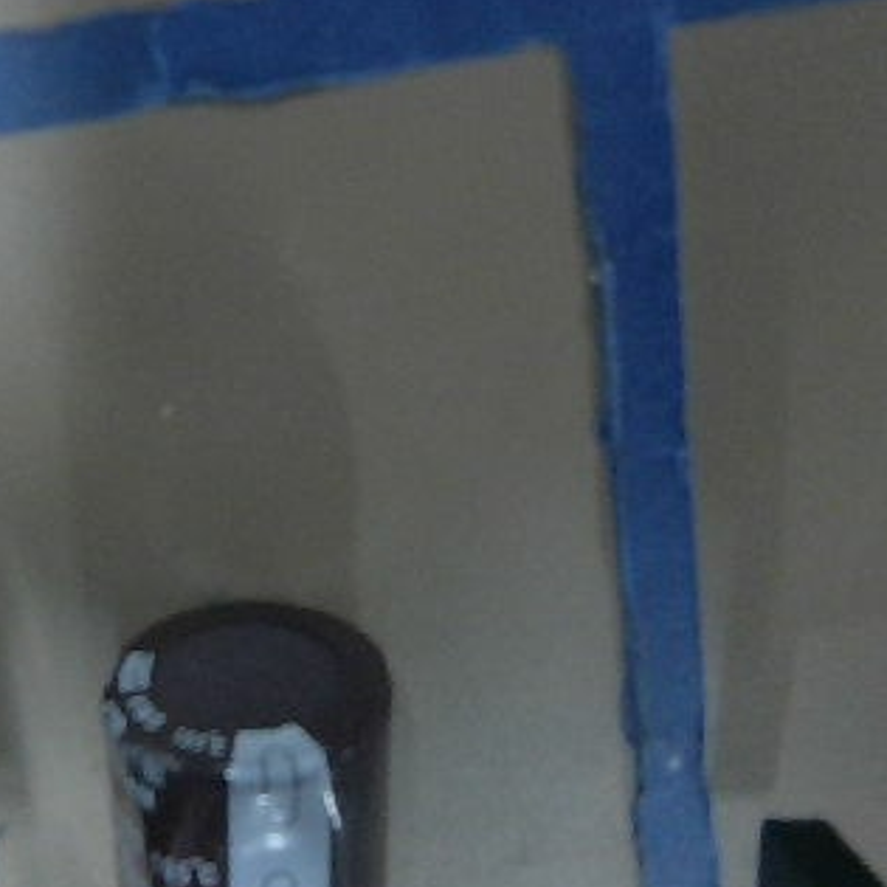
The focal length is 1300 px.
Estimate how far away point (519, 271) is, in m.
0.13
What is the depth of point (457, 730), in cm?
15.6
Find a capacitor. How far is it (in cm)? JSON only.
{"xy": [246, 711], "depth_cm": 13.1}
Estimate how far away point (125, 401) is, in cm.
14.1
